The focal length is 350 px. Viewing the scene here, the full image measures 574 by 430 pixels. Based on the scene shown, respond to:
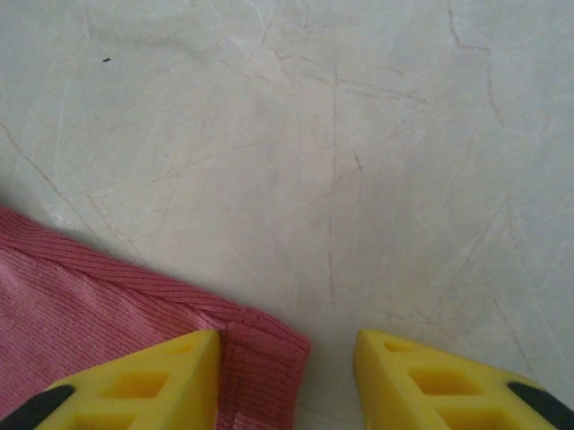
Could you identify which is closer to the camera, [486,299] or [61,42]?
[486,299]

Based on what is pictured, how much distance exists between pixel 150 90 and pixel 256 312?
7.2 cm

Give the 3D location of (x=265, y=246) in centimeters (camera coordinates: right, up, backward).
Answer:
(-0.5, -0.9, -9.8)

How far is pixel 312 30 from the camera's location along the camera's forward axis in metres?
0.095

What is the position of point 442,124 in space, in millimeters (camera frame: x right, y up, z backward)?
(41, 23, -89)

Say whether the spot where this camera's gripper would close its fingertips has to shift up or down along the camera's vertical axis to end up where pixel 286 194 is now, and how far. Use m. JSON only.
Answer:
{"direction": "up", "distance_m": 0.041}

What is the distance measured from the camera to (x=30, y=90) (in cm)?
11.3

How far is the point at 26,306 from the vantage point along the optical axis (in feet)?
0.361

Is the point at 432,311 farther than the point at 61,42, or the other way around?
the point at 61,42

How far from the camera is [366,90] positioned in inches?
3.64

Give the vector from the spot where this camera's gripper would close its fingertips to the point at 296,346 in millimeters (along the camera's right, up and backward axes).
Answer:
(2, 0, -1)

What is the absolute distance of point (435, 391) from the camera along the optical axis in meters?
0.072

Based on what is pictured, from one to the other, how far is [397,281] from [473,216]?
0.082ft

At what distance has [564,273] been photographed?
8.4 cm

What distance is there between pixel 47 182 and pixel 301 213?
83 mm

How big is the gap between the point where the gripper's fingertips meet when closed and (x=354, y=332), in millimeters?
18

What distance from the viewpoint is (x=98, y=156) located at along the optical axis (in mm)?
109

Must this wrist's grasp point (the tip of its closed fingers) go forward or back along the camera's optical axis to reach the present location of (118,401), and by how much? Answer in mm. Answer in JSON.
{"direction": "back", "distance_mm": 33}

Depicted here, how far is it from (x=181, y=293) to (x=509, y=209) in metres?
0.089

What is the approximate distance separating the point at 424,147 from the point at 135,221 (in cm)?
8.5

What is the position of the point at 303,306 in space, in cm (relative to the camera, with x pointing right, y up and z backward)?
(0.6, -2.5, -9.7)

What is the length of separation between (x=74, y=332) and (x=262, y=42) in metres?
0.103

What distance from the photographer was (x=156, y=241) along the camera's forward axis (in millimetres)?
105

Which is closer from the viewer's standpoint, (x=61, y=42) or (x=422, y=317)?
(x=422, y=317)

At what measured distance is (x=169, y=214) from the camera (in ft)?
0.341
